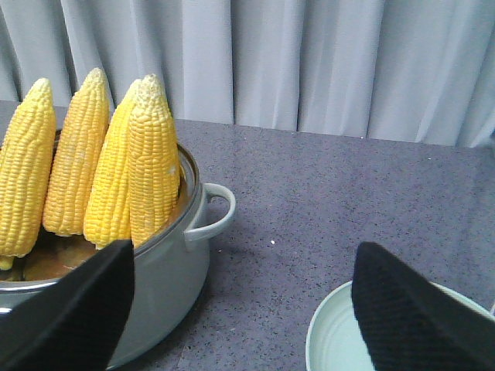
Sliding the camera sideways to get the pot located at (172, 260) out of the shot quickest, which way should it move, left or right?

right

If the arm jogs its gripper a bit to the left in the camera image, does that move it away from or toward the corn?

toward

If the robot shifts sideways to the camera's right, does it go away from or toward the pot located at (172, 260)?

away from

